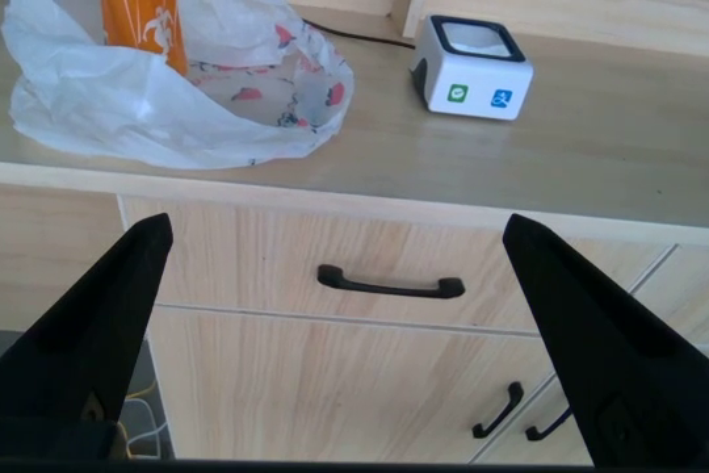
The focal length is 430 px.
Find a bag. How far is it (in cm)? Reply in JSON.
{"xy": [235, 120], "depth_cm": 27.3}
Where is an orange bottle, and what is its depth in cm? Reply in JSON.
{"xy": [142, 24], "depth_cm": 34.2}
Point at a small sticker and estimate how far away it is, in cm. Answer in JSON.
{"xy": [457, 96], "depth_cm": 43.0}
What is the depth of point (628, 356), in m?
0.079
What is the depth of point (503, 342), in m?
0.446
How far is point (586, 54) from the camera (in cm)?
66.3
